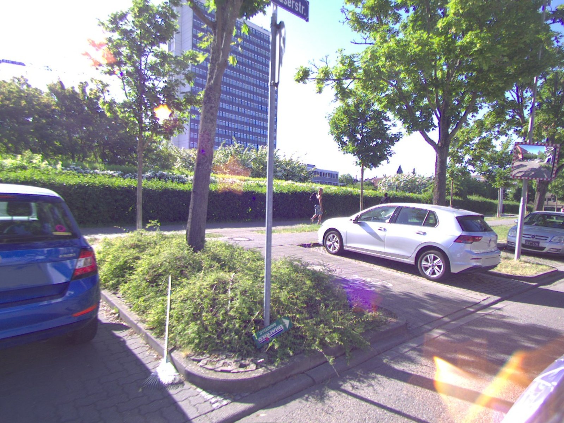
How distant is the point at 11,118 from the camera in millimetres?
20413

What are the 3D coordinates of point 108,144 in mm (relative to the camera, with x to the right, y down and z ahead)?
(-12913, -4758, 25328)

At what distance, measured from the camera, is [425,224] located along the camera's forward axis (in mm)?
7431

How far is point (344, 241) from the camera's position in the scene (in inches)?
348

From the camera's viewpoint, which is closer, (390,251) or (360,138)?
(390,251)

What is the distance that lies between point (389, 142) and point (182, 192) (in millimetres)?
9168

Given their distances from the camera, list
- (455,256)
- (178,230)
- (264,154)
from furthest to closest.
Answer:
1. (264,154)
2. (178,230)
3. (455,256)

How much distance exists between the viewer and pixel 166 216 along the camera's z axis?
1343 centimetres

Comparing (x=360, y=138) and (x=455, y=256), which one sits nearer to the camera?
(x=455, y=256)

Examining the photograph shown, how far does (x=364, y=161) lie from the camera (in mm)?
15772

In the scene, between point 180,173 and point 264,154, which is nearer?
point 180,173

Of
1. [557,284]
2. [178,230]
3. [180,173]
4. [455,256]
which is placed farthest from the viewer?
[180,173]

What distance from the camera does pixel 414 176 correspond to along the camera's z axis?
63.9 metres

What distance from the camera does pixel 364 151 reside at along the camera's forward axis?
1586 centimetres

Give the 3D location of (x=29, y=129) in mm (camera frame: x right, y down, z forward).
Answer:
(-14119, -4404, 18897)

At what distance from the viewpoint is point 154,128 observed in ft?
29.0

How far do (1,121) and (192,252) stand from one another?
72.3 ft

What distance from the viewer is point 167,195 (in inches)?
528

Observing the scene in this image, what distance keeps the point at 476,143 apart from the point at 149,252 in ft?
60.4

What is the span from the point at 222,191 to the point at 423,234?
963cm

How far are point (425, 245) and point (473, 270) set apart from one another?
36.8 inches

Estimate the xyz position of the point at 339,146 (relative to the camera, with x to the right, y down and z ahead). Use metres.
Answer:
(2.79, -3.05, 17.08)

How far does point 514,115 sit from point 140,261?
743 inches
